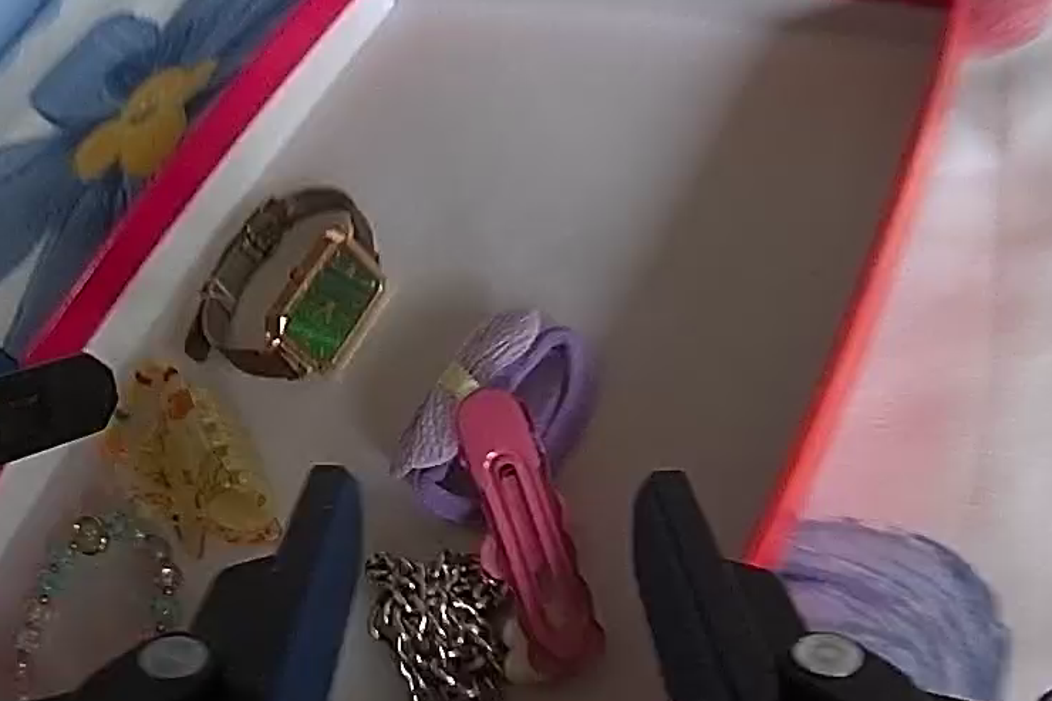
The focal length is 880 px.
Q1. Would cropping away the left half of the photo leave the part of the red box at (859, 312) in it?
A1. yes

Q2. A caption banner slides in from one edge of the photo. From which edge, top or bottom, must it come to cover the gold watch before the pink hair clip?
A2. top

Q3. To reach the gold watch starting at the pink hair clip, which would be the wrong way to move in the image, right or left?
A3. right

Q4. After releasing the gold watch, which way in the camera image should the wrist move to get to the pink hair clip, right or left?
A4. right

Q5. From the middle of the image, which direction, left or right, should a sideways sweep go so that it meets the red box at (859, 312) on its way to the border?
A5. right

